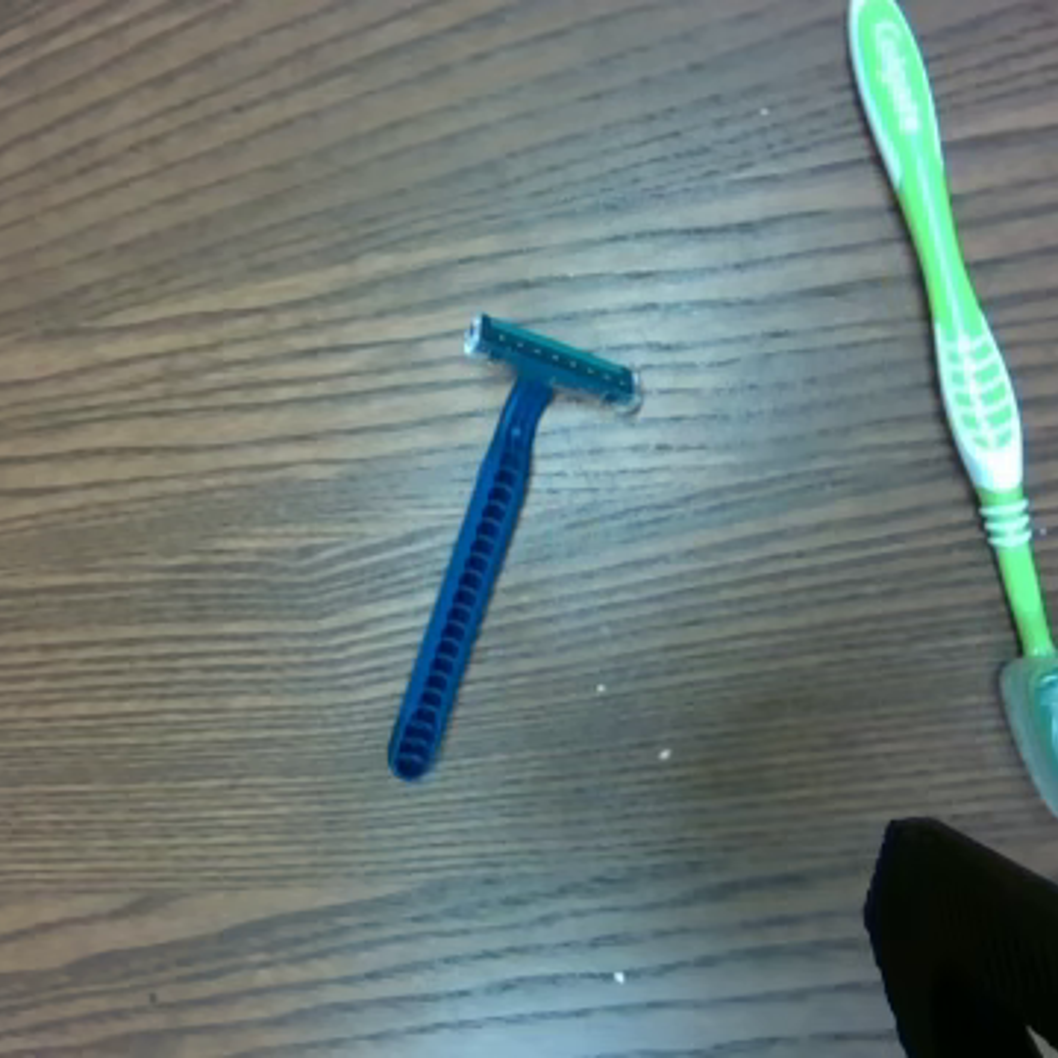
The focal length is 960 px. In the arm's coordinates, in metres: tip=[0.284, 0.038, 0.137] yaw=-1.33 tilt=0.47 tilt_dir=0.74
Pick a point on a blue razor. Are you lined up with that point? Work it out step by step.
Blue razor: at (489, 559)
Spot straight below the gripper: (548, 656)
Gap right in the image ≈ -0.015 m
Gap up in the image ≈ 0.024 m
Image right, in the arm's axes = (cos(yaw), sin(yaw)) = (cos(-1.33), sin(-1.33)) = (0.238, -0.971)
Image up, in the arm's axes = (-sin(yaw), cos(yaw)) = (0.971, 0.238)
Move = gap right * image right + gap up * image up = -0.015 * (0.238, -0.971) + 0.024 * (0.971, 0.238) = (0.020, 0.020) m
Target = tip + move = (0.284, 0.038) + (0.020, 0.020) = (0.304, 0.058) m
Distance to move = sqrt(0.020^2 + 0.020^2) = 0.028 m
Lined up (within 0.02 m)? 0.028 >= 0.02, so no
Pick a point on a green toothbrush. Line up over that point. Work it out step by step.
Green toothbrush: at (971, 380)
Spot straight below the gripper: (548, 656)
Gap right in the image ≈ 0.091 m
Gap up in the image ≈ 0.065 m
Image right, in the arm's axes = (cos(yaw), sin(yaw)) = (cos(-1.33), sin(-1.33)) = (0.238, -0.971)
Image up, in the arm's axes = (-sin(yaw), cos(yaw)) = (0.971, 0.238)
Move = gap right * image right + gap up * image up = 0.091 * (0.238, -0.971) + 0.065 * (0.971, 0.238) = (0.085, -0.073) m
Target = tip + move = (0.284, 0.038) + (0.085, -0.073) = (0.369, -0.035) m
Distance to move = sqrt(0.085^2 + (-0.073)^2) = 0.112 m
Lined up before moving (within 0.02 m)? 0.112 >= 0.02, so no
